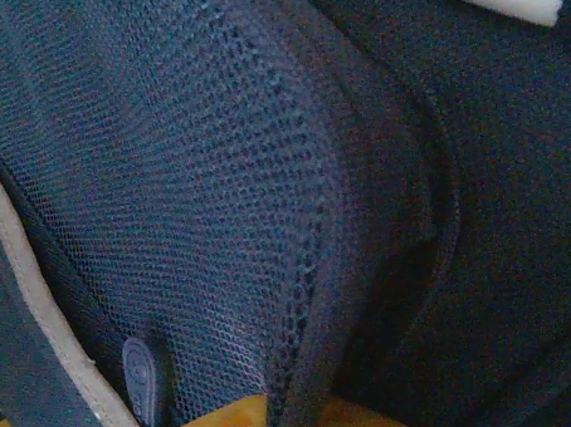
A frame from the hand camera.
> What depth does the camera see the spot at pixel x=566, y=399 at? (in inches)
3.2 inches
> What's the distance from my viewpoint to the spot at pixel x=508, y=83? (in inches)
3.2 inches
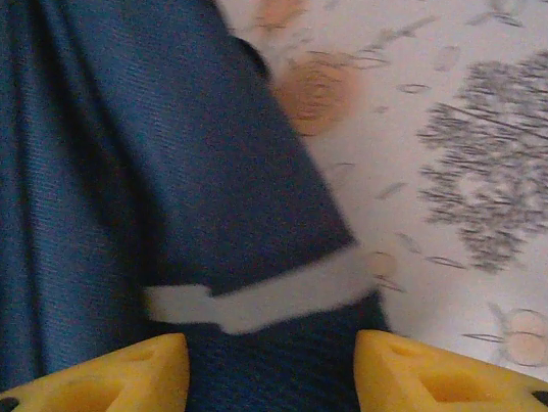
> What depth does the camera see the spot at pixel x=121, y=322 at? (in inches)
4.2 inches
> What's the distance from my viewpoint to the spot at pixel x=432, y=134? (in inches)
4.7 inches
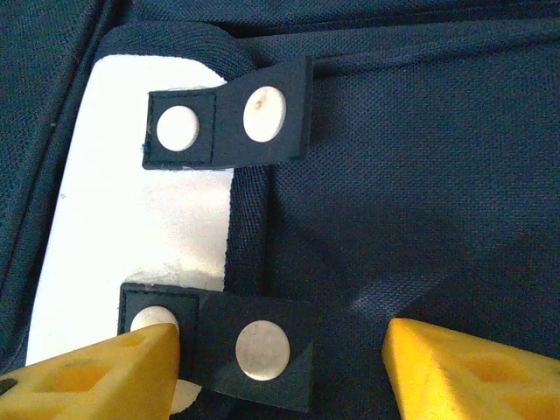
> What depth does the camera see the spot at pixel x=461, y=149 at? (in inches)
3.5 inches
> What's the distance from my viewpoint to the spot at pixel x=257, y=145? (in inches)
3.4 inches
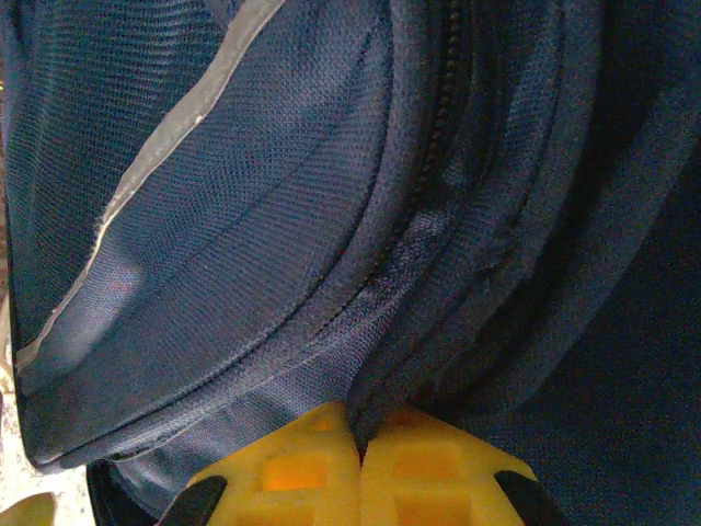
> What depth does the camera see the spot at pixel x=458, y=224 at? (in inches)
2.9 inches
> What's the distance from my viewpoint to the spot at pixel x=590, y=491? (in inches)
3.4 inches
